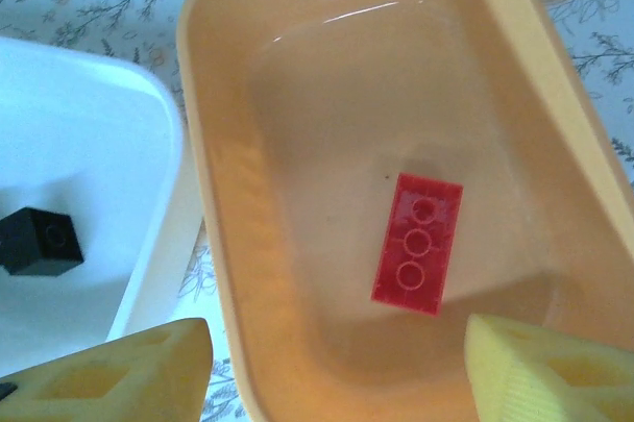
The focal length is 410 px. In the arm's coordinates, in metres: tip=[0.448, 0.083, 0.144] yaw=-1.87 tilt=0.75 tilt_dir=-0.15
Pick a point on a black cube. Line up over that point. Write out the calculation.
Black cube: pixel (37, 242)
Spot straight below the gripper: (369, 320)
Error right in the image ≈ -0.170 m
Error up in the image ≈ 0.041 m
Image right, in the arm's axes = (cos(yaw), sin(yaw)) = (cos(-1.87), sin(-1.87)) = (-0.295, -0.956)
Image up, in the arm's axes = (-sin(yaw), cos(yaw)) = (0.956, -0.295)
Move = error right × image right + error up × image up = -0.170 × (-0.295, -0.956) + 0.041 × (0.956, -0.295) = (0.089, 0.150) m
Target = tip + move = (0.448, 0.083) + (0.089, 0.150) = (0.537, 0.233) m
Length of the move = √(0.089² + 0.150²) = 0.174 m
Lined up to begin with (within 0.02 m)? 0.174 ≥ 0.02, so no
